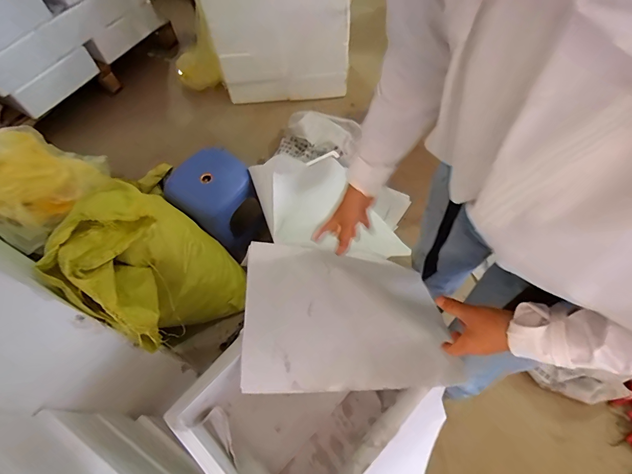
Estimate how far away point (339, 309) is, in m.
0.626
